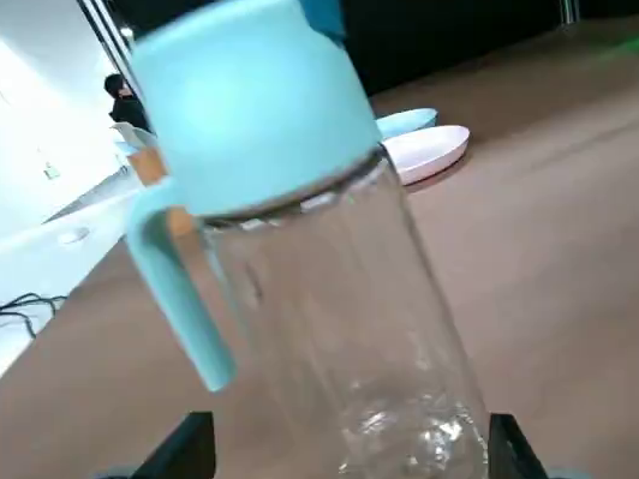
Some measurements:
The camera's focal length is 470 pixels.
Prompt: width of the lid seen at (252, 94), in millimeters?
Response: ~58 millimeters

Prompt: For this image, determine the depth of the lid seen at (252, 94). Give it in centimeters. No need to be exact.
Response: ~12 centimeters

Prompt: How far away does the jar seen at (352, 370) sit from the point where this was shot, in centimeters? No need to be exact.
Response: ~15 centimeters

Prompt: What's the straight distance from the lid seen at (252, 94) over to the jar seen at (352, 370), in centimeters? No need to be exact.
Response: ~9 centimeters

